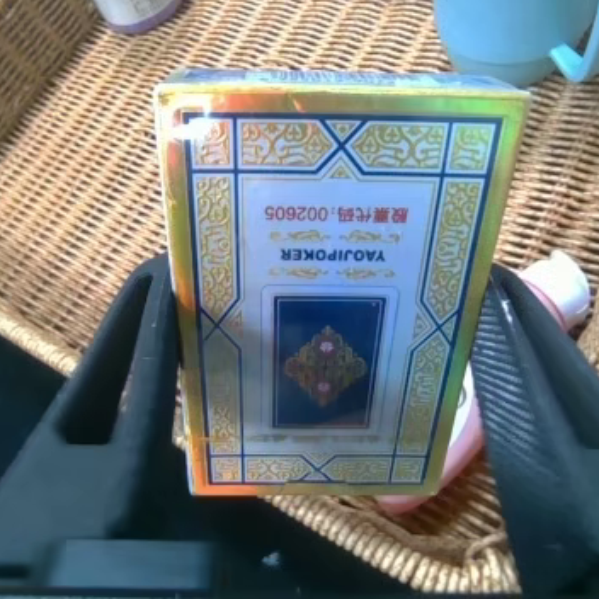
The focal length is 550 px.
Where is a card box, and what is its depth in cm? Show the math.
Position in the image: (336, 276)
Opposite edges: (175, 282), (486, 287)
Apparent size = sqrt((486 - 175)^2 + (287 - 282)^2) = 311 px
True size: about 6.6 cm
Depth = focal length * true size / apparent size = 550 * 6.6 / 311 = 11.7 cm
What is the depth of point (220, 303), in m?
0.119
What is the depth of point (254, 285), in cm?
11.6
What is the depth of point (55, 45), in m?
0.375
